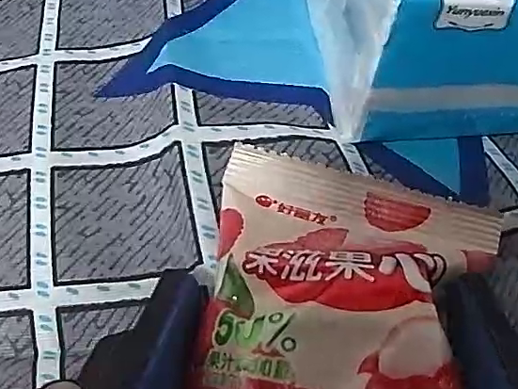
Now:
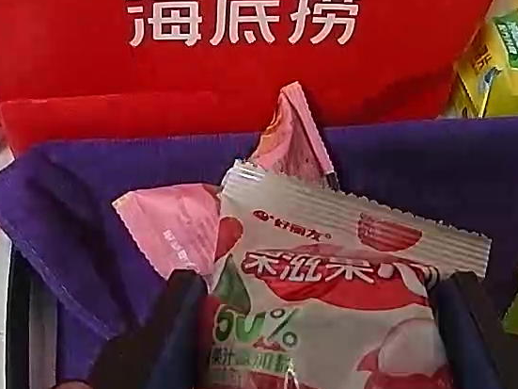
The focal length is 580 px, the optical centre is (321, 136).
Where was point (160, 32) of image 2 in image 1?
out of view
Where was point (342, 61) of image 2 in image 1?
out of view
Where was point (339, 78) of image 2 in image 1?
out of view
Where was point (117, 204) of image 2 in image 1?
out of view
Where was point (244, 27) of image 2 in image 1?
out of view
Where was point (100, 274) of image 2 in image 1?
out of view
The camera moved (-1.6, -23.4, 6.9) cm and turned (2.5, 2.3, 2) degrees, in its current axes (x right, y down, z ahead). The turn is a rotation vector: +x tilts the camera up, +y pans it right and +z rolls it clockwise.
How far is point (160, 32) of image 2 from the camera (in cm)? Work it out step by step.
In image 1: out of view, so can't triangulate
Depth: about 22.5 cm
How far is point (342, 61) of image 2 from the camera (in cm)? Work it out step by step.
In image 1: out of view, so can't triangulate
Depth: about 25.5 cm
